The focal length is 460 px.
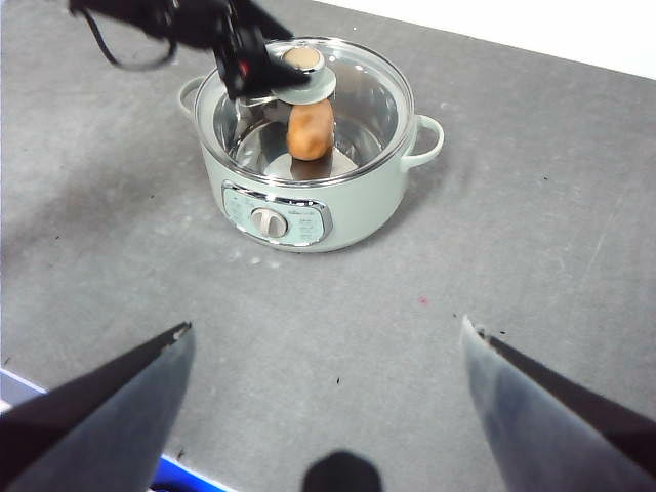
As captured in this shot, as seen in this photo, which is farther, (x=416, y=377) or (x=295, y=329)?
(x=295, y=329)

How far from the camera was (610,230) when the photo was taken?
0.572 meters

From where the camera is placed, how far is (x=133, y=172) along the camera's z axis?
0.633 metres

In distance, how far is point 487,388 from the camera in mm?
115

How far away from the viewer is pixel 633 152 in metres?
0.645

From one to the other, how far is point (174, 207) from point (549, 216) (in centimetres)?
47.9

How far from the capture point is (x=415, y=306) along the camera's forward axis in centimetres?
51.8

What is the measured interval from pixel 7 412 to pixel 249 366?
1.371ft

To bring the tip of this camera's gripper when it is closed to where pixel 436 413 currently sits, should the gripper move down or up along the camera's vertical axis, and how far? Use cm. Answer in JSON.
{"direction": "down", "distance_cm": 13.6}

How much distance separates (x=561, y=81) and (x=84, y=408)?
0.816 metres

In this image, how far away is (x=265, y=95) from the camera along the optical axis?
0.468m

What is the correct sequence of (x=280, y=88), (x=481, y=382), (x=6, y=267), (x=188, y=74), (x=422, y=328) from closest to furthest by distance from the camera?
(x=481, y=382)
(x=280, y=88)
(x=422, y=328)
(x=6, y=267)
(x=188, y=74)

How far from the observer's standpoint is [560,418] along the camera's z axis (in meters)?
0.088

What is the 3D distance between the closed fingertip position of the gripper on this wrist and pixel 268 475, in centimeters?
35.9

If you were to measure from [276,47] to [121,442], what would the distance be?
0.506 m

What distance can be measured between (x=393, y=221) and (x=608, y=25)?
478 millimetres

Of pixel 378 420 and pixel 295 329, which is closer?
pixel 378 420

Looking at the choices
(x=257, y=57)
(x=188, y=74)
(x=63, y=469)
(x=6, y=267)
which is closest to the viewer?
(x=63, y=469)

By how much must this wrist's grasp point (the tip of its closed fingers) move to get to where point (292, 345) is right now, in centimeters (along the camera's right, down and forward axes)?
(-4.8, 7.9, 37.1)

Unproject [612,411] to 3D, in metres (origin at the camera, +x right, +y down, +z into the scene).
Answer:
(0.052, 0.031, 0.087)

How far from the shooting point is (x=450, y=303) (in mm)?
520

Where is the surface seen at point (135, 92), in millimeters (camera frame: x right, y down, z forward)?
(-314, -237, 727)

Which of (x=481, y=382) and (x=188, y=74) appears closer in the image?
(x=481, y=382)

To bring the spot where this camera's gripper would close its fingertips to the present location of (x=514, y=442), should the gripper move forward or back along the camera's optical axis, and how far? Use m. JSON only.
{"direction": "back", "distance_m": 0.019}

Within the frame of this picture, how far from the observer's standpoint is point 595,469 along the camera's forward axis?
79 millimetres

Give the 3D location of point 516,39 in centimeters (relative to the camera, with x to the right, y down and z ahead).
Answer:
(30.3, -34.6, 78.4)

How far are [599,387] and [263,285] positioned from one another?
367 mm
